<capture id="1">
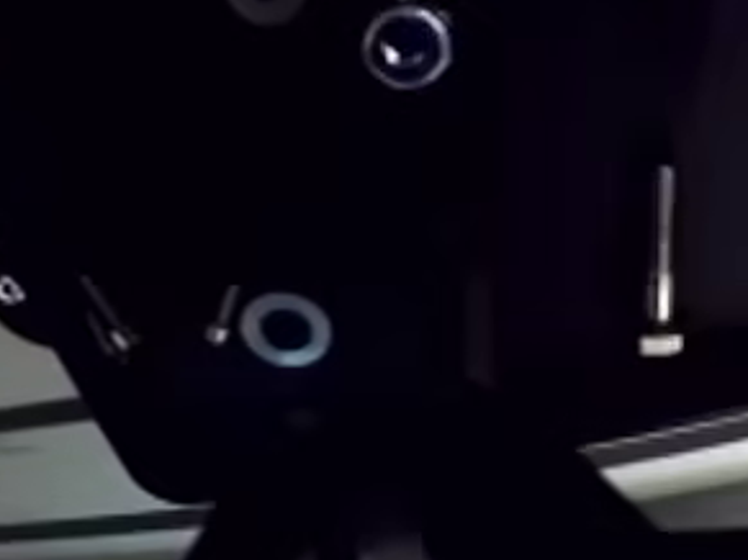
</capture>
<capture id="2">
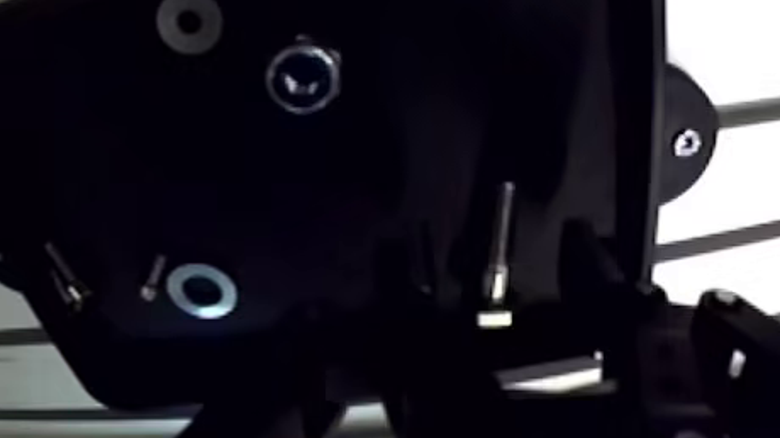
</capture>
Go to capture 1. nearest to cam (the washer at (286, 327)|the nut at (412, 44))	The nut
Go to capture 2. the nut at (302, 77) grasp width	1.8 cm
